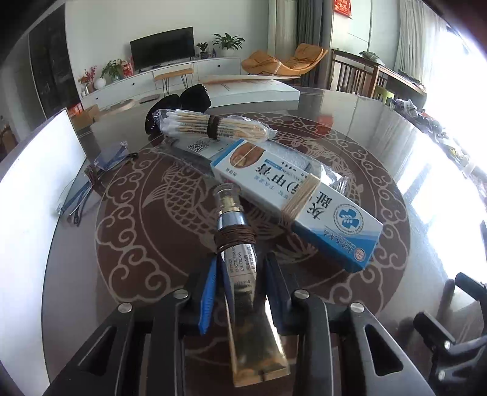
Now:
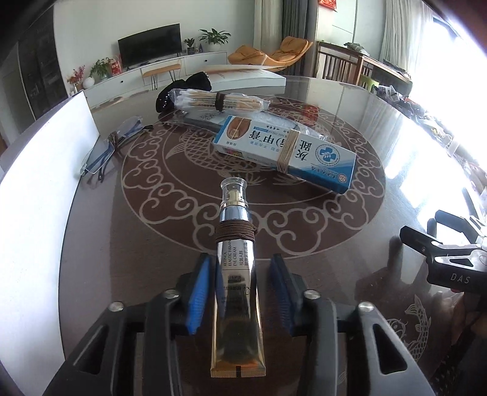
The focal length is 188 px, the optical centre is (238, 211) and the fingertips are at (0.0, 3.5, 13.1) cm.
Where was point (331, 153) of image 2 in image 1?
[353, 218]
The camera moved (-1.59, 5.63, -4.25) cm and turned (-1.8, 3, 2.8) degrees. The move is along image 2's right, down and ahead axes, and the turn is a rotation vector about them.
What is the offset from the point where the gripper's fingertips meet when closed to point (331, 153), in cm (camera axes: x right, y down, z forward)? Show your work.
Same point in image 1: (353, 218)
Lens distortion: too large to triangulate
Estimated depth ≈ 15.5 cm
Right of the camera ≈ 8.7 cm
Down from the camera ≈ -5.4 cm
Offset = (right, down, depth) - fingertips = (8.7, -5.4, 15.5) - (0.0, 3.5, 13.1) = (8.7, -8.9, 2.4) cm
Would closing now pinch that exact spot? no
